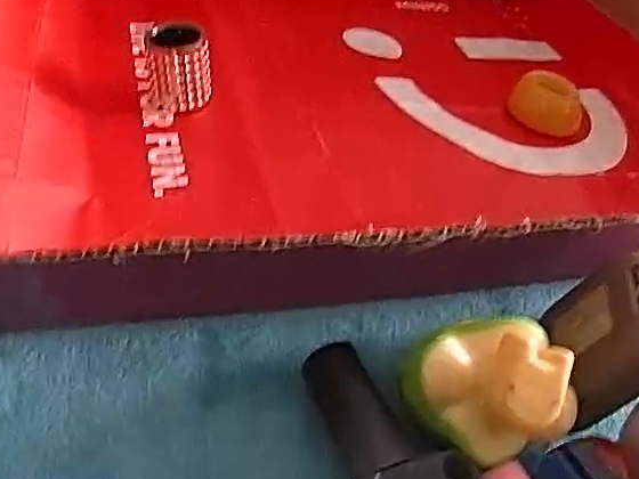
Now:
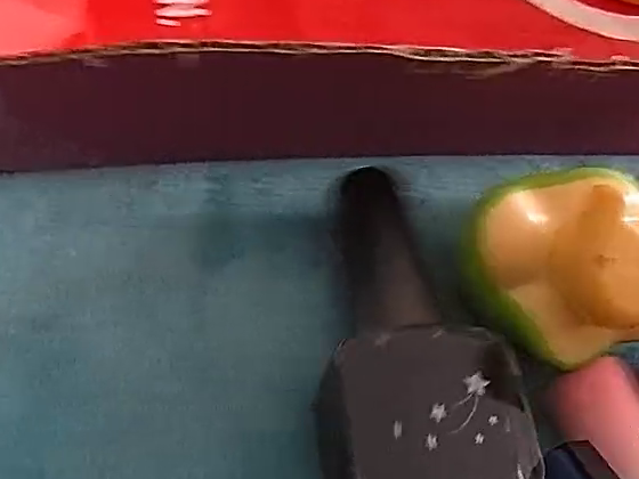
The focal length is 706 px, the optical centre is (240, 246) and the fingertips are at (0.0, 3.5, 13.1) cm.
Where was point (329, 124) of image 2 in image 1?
[298, 287]
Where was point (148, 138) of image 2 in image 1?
[154, 305]
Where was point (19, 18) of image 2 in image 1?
[36, 195]
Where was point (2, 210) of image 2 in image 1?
[39, 362]
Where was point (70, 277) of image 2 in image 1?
[100, 416]
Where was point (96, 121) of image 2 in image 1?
[115, 295]
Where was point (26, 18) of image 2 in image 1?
[42, 195]
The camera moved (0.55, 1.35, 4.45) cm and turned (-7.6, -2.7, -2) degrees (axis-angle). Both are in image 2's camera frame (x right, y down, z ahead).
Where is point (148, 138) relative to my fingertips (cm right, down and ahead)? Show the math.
Match in image 1: (154, 305)
Lens distortion: small
Corrected for the turn = (154, 305) rotated by (7.6, 2.7, 2) degrees = (187, 209)
Parallax in y = 209 - 138 = 71 px
Pixels from centre = 209 - 246 = -37 px
Depth = (focal length × move down - pixels from centre × move ahead) / parallax = (706 × 1.35 - (-37) × 4.45) / 71 = (953.1 - (-164.65)) / 71 = 1117.75 / 71 = 15.7 cm
Right of the camera = (x - centre x) × depth / focal length = (148 - 240) × 15.7 / 706 = -2.0 cm
Down from the camera = (y - centre y) × depth / focal length = (138 - 246) × 15.7 / 706 = -2.4 cm
Offset = (right, down, depth) - fingertips = (-2.0, -2.4, 15.7) - (0.0, 3.5, 13.1) = (-2.0, -5.9, 2.6) cm
Is that point where the fingertips would close? no
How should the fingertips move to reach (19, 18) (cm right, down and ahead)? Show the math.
Match in image 1: (36, 195)
Lens distortion: too large to triangulate
Depth ≈ 17.8 cm
Right of the camera ≈ -6.0 cm
Down from the camera ≈ -6.2 cm
Offset = (right, down, depth) - fingertips = (-6.0, -6.2, 17.8) - (0.0, 3.5, 13.1) = (-6.0, -9.7, 4.7) cm
Is that point where the fingertips would close? no
